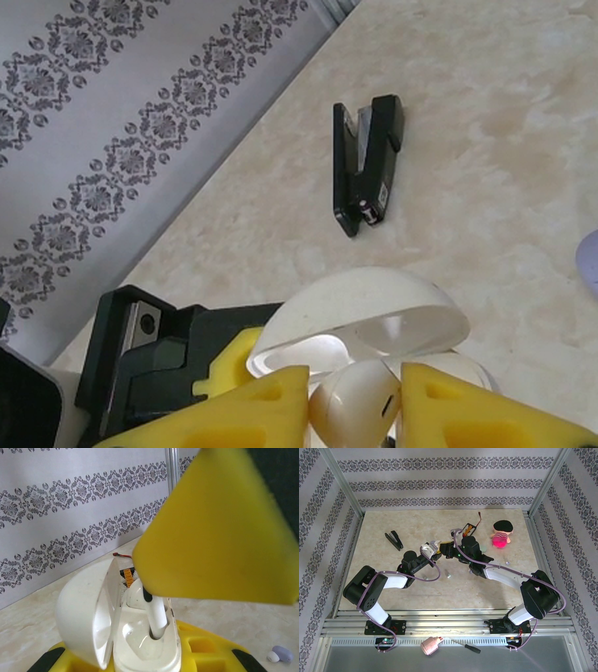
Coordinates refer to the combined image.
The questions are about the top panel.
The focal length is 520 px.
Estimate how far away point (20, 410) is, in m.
0.095
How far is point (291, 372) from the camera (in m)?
0.086
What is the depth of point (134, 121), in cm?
63.1
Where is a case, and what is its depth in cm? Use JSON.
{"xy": [364, 318], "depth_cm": 10.2}
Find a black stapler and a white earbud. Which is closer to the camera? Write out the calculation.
Black stapler: at (367, 163), depth ≈ 45.1 cm
White earbud: at (357, 404), depth ≈ 8.6 cm
Comparison: 8.6 < 45.1
Answer: white earbud
